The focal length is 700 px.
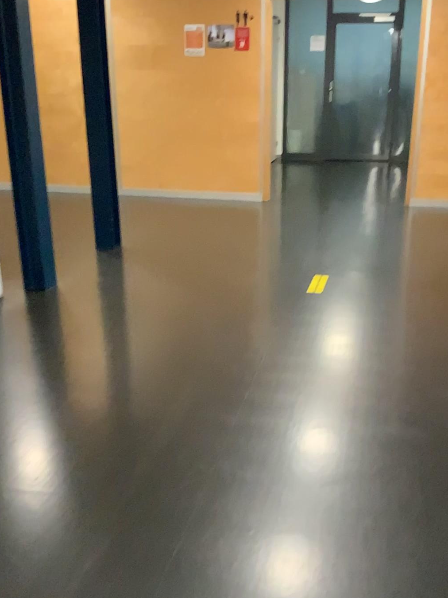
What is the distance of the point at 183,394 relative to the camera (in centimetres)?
319

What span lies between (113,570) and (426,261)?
355 cm

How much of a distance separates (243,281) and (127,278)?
763 mm

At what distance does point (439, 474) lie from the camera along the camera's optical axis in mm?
2510

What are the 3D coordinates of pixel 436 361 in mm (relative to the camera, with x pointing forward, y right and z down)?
(3429, 1049, 308)

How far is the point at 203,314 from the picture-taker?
4.08 m

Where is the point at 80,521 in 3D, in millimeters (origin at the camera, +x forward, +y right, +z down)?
(2262, -460, 713)

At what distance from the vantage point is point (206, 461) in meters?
2.62

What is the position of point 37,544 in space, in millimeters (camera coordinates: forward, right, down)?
(2152, -568, 748)

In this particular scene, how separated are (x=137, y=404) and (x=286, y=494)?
95cm

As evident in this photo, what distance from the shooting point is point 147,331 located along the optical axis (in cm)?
389

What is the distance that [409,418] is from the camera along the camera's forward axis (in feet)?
9.65

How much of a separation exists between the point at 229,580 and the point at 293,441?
864mm

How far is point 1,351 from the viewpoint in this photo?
12.2 feet

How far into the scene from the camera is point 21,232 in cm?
456

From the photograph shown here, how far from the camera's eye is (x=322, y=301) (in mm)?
4267
